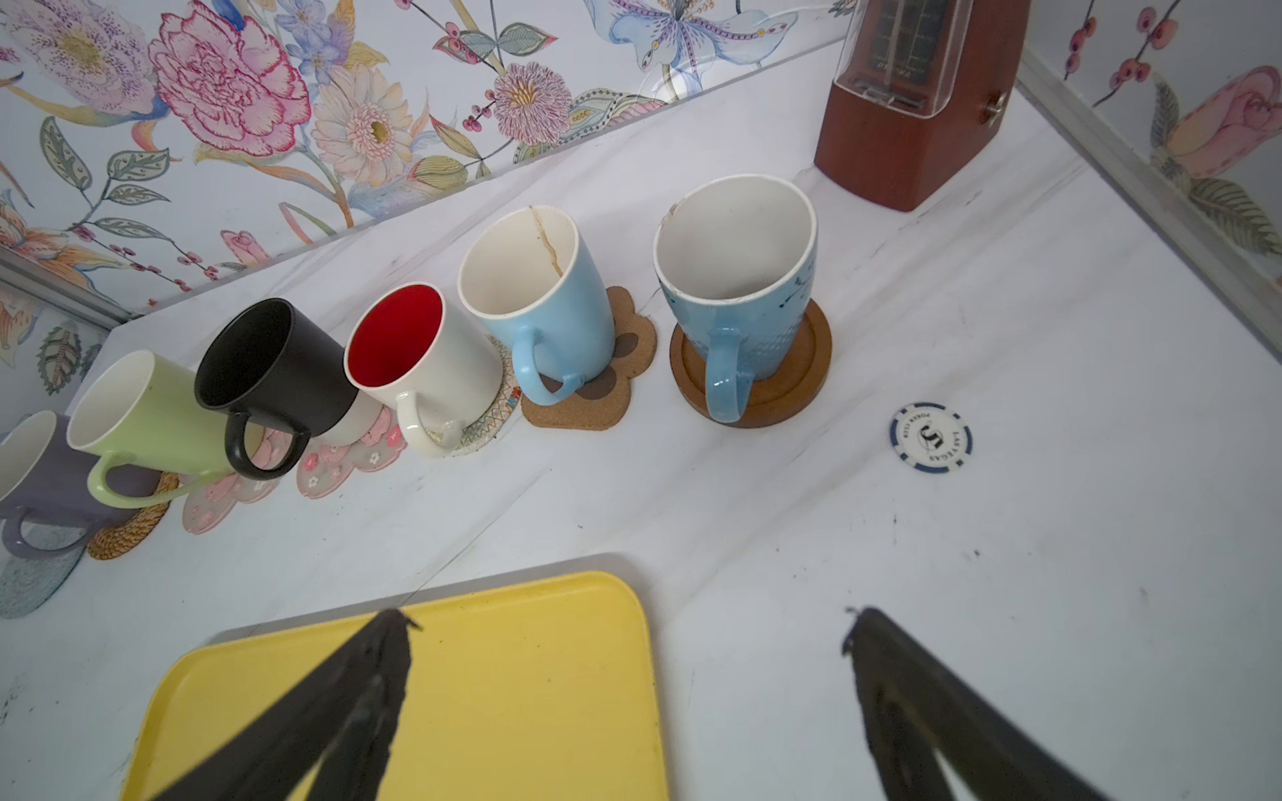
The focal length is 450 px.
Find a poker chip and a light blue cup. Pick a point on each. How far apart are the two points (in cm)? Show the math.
Poker chip: pixel (932, 440), depth ≈ 25.9 cm
Light blue cup: pixel (549, 312), depth ≈ 26.0 cm
Offset in the image plane ≈ 23.2 cm
Depth offset = 26.0 − 25.9 = 0.1 cm
Total distance = √(offset in the image plane² + depth offset²) = √(23.2² + 0.1²) = 23.2 cm
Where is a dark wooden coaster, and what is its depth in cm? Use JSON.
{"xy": [785, 393], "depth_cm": 28.9}
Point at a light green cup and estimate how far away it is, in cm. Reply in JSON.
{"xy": [140, 421], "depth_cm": 34.9}
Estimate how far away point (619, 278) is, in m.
0.393
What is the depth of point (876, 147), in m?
0.316
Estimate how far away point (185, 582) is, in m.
0.391
